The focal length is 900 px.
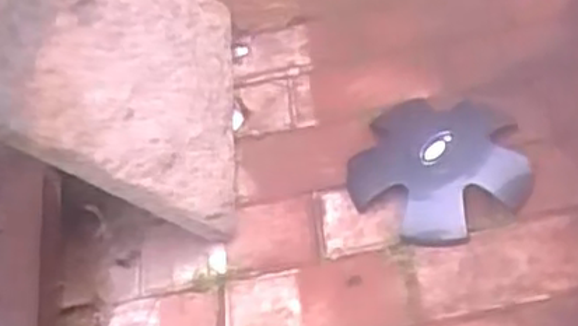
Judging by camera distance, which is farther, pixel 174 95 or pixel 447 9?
pixel 447 9

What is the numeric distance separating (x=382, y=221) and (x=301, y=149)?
0.482 ft

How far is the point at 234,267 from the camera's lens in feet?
3.220

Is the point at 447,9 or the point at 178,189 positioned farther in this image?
the point at 447,9

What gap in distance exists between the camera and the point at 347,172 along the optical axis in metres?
1.040

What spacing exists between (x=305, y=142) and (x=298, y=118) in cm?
4.2

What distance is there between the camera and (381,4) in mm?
1201

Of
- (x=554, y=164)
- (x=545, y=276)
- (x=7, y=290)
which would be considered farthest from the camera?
(x=554, y=164)

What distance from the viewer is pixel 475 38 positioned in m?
1.195

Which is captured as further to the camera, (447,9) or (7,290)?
(447,9)

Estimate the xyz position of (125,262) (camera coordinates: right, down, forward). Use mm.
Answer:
(-177, 108, 1010)

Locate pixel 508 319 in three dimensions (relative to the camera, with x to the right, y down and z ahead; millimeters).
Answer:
(223, 159, 903)

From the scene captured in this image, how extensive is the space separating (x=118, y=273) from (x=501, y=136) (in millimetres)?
455

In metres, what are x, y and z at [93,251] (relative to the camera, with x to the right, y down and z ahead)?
(-0.213, 0.096, 1.020)

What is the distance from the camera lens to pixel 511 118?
1.097 metres

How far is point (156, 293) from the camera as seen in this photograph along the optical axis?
980 millimetres

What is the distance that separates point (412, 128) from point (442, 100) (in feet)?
0.244

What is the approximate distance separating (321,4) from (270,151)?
0.828 feet

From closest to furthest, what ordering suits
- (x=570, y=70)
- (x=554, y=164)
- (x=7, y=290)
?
(x=7, y=290) → (x=554, y=164) → (x=570, y=70)

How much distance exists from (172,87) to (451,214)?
0.340 m

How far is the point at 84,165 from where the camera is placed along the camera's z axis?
2.906ft

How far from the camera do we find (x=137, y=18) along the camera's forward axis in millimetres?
1047

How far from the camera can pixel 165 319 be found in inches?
37.65
